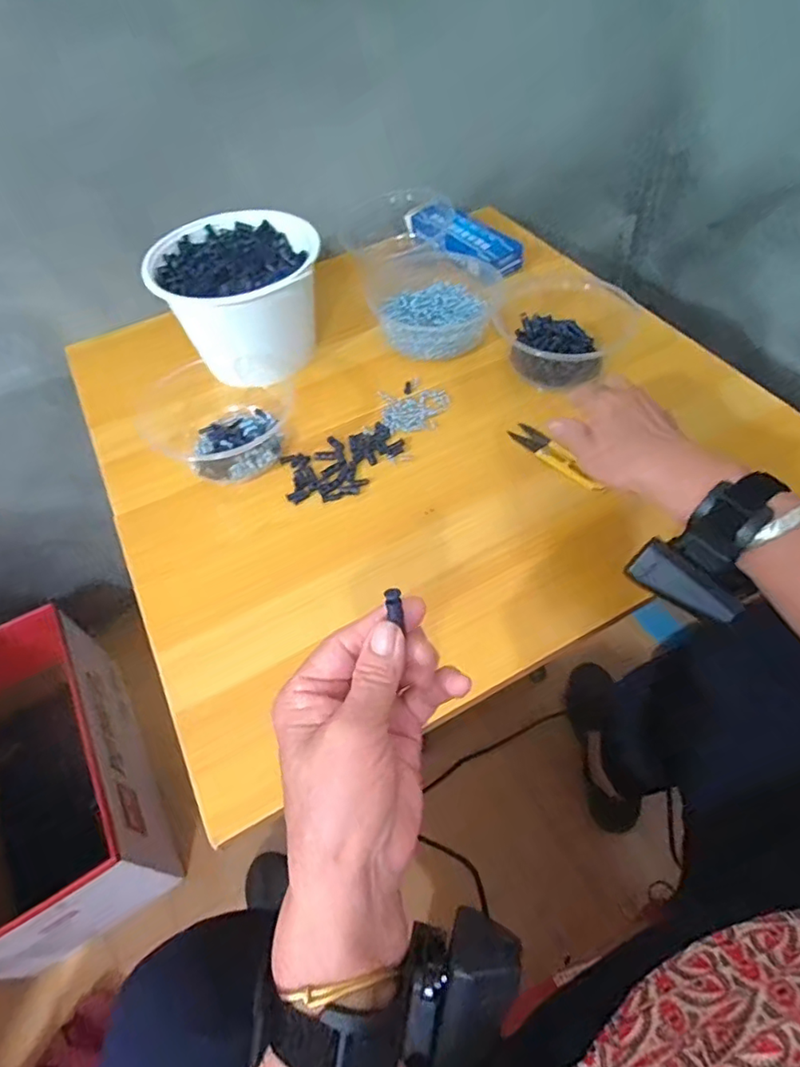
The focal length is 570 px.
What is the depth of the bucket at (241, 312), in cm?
59.6
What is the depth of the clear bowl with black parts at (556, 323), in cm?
58.4
